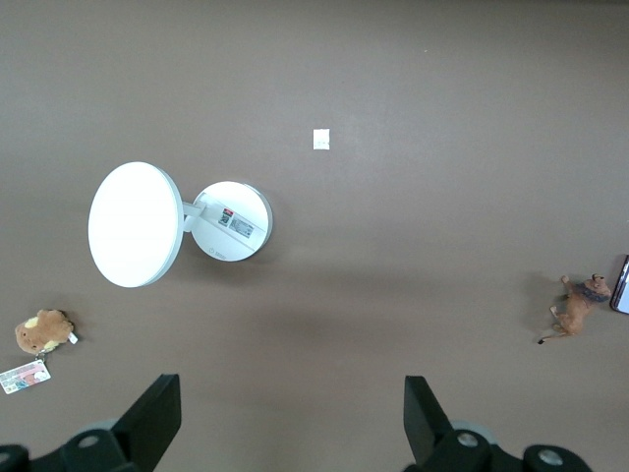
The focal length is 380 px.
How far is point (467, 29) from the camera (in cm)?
53.5
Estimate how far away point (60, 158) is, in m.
0.589
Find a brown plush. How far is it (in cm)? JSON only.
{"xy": [44, 331], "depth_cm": 59.6}
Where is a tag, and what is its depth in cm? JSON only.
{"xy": [33, 373], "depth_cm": 63.3}
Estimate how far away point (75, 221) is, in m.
0.601
